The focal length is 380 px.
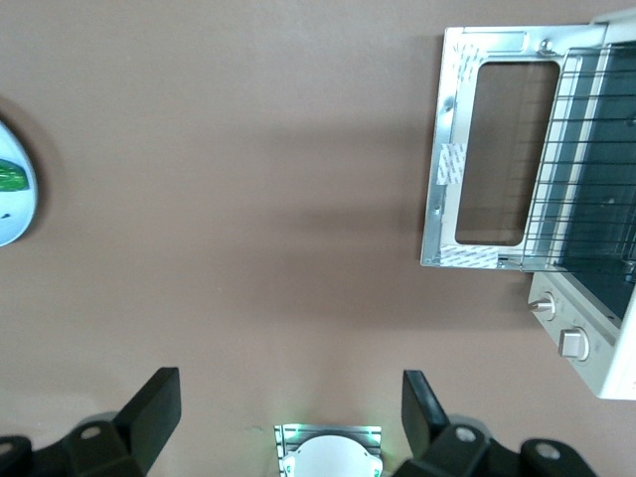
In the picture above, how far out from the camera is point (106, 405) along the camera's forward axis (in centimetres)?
72.2

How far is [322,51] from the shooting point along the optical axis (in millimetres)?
460

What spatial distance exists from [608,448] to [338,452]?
492 mm

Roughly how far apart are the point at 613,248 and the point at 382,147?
32.7 centimetres

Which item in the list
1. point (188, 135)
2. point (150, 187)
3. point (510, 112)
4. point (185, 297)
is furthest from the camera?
point (185, 297)

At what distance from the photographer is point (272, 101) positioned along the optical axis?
486mm

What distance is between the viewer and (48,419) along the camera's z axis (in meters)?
0.747

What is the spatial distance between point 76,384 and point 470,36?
33.14 inches

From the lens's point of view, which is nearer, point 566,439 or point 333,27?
point 333,27

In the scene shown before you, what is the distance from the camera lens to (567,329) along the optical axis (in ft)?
1.381

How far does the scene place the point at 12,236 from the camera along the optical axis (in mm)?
571

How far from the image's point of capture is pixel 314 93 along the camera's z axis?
0.479 metres

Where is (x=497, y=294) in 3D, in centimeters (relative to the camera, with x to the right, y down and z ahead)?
(26.5, 8.4, 57.8)

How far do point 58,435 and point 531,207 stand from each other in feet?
3.119

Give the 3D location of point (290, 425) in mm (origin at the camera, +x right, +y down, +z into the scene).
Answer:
(-60, 349, 712)

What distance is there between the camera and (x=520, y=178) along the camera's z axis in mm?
506

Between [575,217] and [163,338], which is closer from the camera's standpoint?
[575,217]

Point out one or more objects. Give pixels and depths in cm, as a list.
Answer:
- door (492, 149): 49.4 cm
